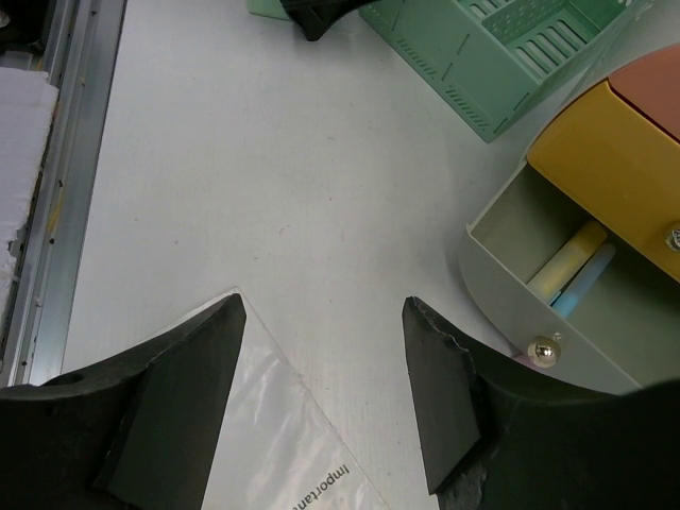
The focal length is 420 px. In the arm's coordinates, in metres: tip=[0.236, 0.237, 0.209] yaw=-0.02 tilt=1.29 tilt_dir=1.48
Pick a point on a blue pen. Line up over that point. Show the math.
Blue pen: pixel (593, 268)
Going straight down, the gripper lands at: (274, 374)
Offset right in the picture ≈ 0.270 m
Offset up in the picture ≈ 0.094 m
Picture right, in the arm's axes = (cos(yaw), sin(yaw)) = (cos(-0.02), sin(-0.02)) = (1.000, -0.020)
Picture up, in the arm's axes = (-sin(yaw), cos(yaw)) = (0.020, 1.000)
Move = offset right × picture right + offset up × picture up = 0.270 × (1.000, -0.020) + 0.094 × (0.020, 1.000) = (0.272, 0.089) m
Target = tip + move = (0.236, 0.237) + (0.272, 0.089) = (0.508, 0.326) m
Length of the move = √(0.272² + 0.089²) = 0.286 m
Lined up already (within 0.02 m)? 0.286 ≥ 0.02, so no
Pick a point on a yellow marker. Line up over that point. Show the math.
Yellow marker: pixel (581, 247)
Going straight down, the gripper lands at: (274, 374)
Offset right in the picture ≈ 0.264 m
Offset up in the picture ≈ 0.115 m
Picture right, in the arm's axes = (cos(yaw), sin(yaw)) = (cos(-0.02), sin(-0.02)) = (1.000, -0.020)
Picture up, in the arm's axes = (-sin(yaw), cos(yaw)) = (0.020, 1.000)
Move = offset right × picture right + offset up × picture up = 0.264 × (1.000, -0.020) + 0.115 × (0.020, 1.000) = (0.266, 0.110) m
Target = tip + move = (0.236, 0.237) + (0.266, 0.110) = (0.502, 0.347) m
Length of the move = √(0.266² + 0.110²) = 0.288 m
Lined up already (within 0.02 m)? 0.288 ≥ 0.02, so no
